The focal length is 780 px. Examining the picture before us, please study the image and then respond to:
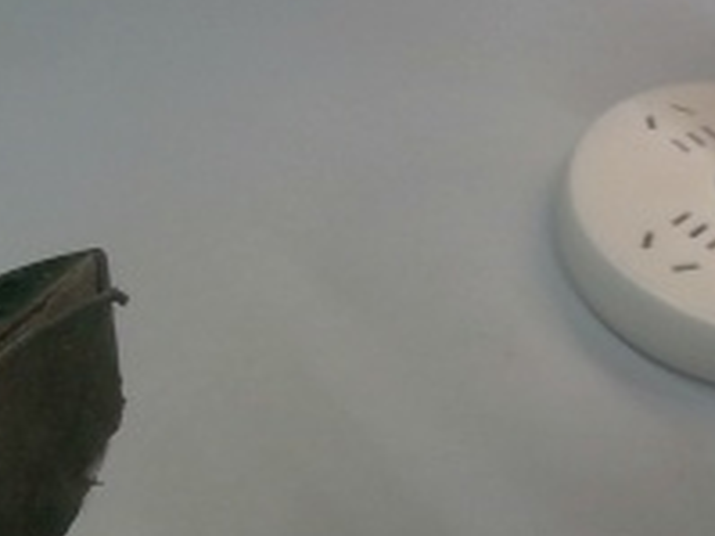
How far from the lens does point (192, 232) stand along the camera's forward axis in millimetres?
279

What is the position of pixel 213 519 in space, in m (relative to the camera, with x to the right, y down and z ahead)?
(-0.037, 0.065, 0.208)

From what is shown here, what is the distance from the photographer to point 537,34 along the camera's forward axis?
34.5 centimetres

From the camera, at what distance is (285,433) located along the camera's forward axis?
0.22 meters

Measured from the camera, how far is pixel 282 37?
35.9 cm

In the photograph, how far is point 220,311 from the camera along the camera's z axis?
10.01 inches

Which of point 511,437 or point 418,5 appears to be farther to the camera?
point 418,5

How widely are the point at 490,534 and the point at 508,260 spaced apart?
93mm

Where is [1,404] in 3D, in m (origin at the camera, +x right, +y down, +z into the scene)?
(-0.031, 0.012, 0.070)

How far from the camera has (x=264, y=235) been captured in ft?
0.90

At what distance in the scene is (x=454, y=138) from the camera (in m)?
0.30

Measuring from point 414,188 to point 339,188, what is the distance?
28 millimetres

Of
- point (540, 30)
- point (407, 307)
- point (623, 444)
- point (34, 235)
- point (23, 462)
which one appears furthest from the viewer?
point (540, 30)

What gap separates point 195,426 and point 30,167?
0.14 meters

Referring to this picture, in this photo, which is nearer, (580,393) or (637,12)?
(580,393)

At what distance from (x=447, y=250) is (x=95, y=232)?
12.5cm

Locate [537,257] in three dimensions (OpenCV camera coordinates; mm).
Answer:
(60, -4, 258)

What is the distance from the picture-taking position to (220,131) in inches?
12.45

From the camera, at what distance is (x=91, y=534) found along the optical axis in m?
0.21

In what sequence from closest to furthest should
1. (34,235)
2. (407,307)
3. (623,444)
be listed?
(623,444) < (407,307) < (34,235)

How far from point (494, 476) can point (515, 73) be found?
0.607 ft

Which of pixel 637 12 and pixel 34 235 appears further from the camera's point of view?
pixel 637 12

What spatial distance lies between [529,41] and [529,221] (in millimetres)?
114
